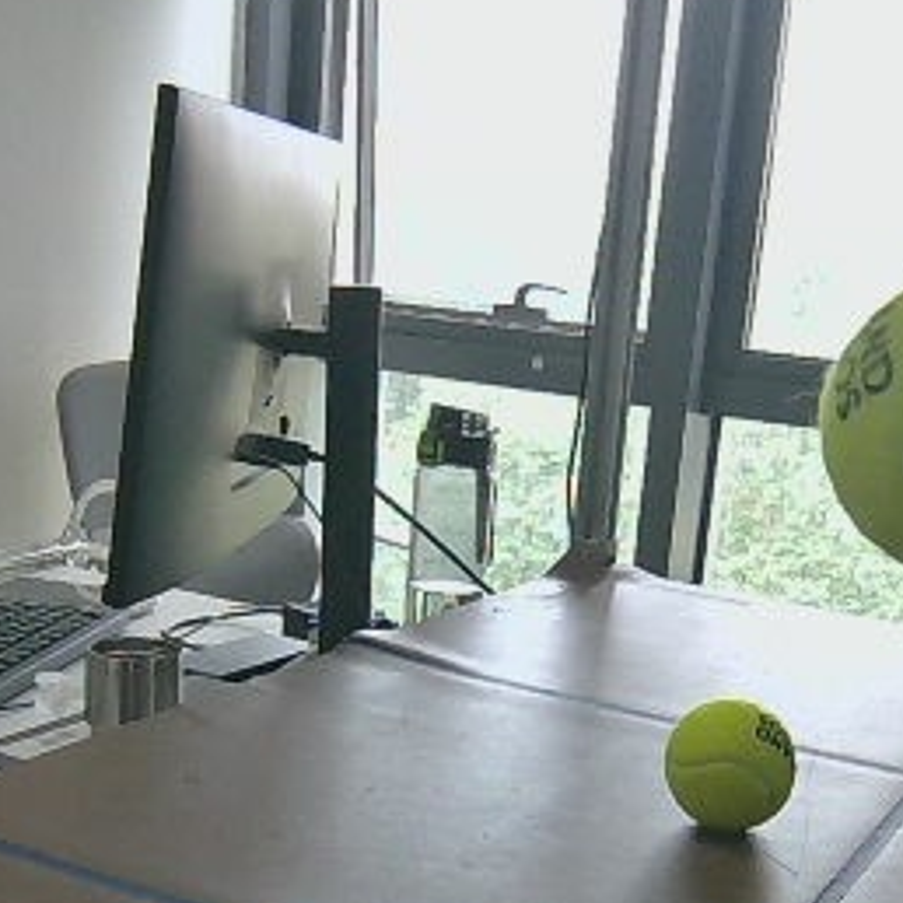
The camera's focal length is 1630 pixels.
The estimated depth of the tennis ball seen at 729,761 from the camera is 31.6 inches.
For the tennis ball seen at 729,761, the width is 2.5 inches.
